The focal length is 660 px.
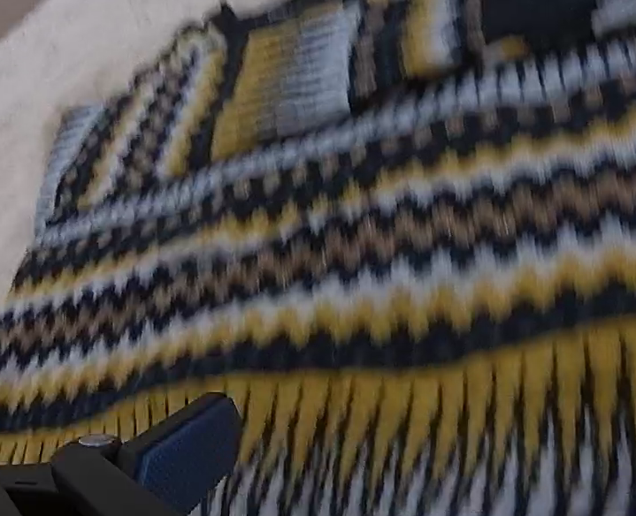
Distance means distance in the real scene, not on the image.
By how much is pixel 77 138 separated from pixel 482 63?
12.87 inches

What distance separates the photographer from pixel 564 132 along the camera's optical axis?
0.258 metres

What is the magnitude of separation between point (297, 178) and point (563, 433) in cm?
18.7

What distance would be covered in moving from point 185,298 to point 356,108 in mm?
130

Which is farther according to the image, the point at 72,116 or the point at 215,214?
the point at 72,116

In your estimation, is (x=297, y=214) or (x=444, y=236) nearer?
(x=444, y=236)

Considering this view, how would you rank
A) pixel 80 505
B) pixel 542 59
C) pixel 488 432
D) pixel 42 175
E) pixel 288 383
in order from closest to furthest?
pixel 80 505 < pixel 488 432 < pixel 288 383 < pixel 542 59 < pixel 42 175

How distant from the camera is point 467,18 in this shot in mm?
348

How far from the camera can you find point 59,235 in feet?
1.335

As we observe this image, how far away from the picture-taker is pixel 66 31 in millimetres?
701

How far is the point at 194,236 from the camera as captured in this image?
33.3 cm

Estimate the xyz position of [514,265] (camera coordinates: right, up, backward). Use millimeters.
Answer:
(70, -3, -229)

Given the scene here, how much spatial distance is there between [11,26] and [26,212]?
1207 mm

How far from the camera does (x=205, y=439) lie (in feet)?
0.401

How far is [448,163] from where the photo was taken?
27.8cm

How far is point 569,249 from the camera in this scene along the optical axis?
221mm

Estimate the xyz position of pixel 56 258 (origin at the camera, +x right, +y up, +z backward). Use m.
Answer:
(-0.165, 0.000, -0.391)

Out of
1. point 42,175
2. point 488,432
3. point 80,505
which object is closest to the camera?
point 80,505

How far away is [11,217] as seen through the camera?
1.529 feet

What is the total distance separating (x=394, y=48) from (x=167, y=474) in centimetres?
30.4

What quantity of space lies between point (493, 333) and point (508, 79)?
0.463ft

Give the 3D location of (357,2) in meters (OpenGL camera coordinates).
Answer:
(0.021, 0.169, -0.415)

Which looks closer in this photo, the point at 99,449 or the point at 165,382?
the point at 99,449
